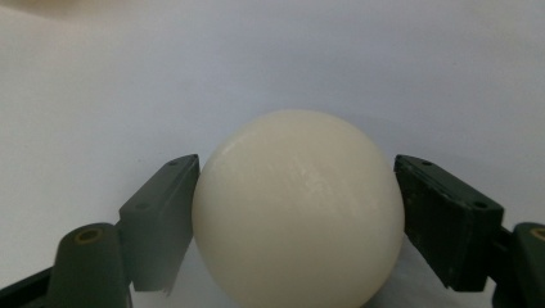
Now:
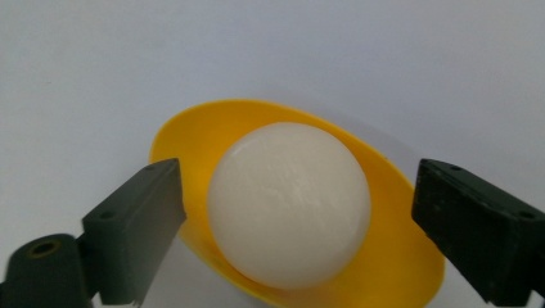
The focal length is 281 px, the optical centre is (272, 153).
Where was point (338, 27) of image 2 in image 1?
out of view
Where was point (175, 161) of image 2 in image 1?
on the gripper
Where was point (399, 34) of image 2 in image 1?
out of view
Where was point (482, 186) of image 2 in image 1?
on the gripper
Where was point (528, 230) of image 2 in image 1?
on the gripper
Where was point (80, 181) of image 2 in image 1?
out of view
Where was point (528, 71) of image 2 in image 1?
out of view
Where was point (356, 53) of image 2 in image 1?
out of view
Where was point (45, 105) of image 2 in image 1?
out of view
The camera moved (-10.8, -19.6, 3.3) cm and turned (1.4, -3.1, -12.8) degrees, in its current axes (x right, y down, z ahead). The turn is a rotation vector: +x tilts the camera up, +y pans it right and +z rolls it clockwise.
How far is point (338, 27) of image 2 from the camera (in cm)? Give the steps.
Match in image 1: out of view, so can't triangulate
Depth ≈ 20.6 cm
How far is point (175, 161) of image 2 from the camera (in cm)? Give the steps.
Match in image 1: it moves with the camera, so can't triangulate
Depth ≈ 9.2 cm
